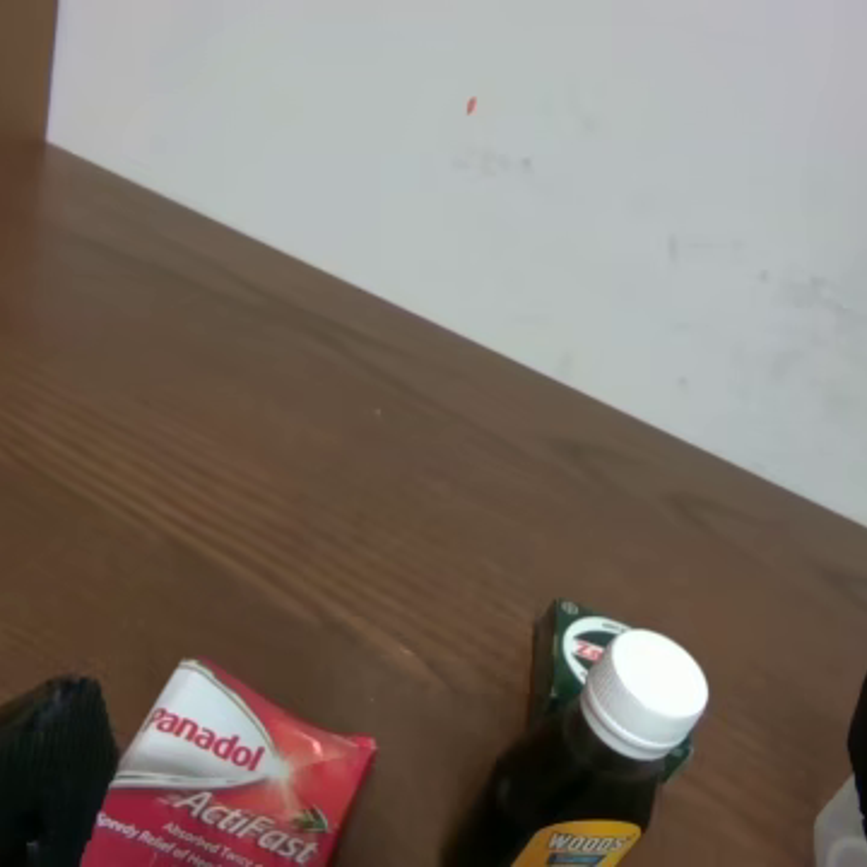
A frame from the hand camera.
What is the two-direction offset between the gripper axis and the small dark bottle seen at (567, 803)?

Right by 3 cm / down by 11 cm

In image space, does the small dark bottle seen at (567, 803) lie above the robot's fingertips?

No

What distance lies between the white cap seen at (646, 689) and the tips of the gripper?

Roughly 12 cm

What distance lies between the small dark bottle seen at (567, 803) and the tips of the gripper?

Roughly 14 cm

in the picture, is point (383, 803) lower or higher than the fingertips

Lower

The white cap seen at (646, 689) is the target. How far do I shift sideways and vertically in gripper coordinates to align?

Right by 5 cm / down by 8 cm

